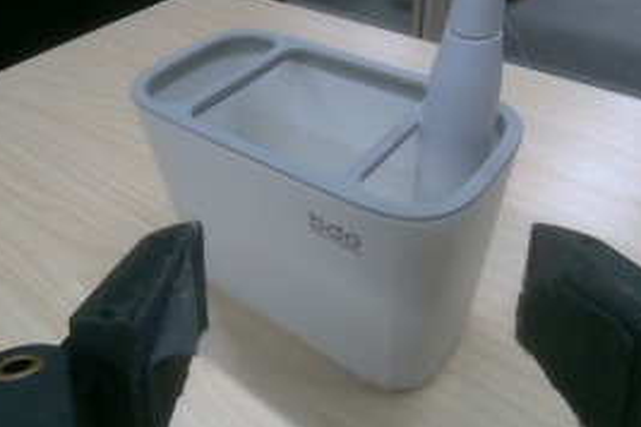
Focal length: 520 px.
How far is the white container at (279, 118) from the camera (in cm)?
24.0
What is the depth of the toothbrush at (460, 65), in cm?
15.2
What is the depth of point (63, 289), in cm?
28.6
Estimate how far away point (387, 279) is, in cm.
17.2
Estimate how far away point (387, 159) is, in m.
0.192
